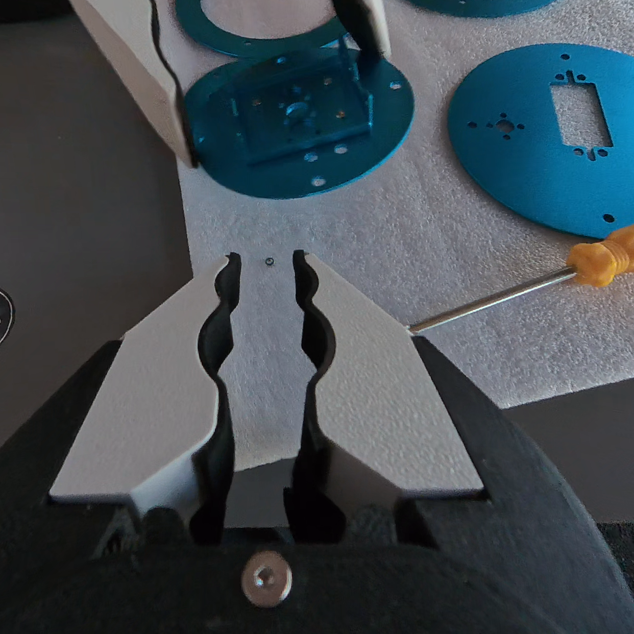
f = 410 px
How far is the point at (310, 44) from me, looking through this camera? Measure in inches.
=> 8.6 inches.
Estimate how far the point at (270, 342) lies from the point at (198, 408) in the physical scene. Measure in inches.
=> 3.3 inches.
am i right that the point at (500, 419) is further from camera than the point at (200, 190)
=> No.
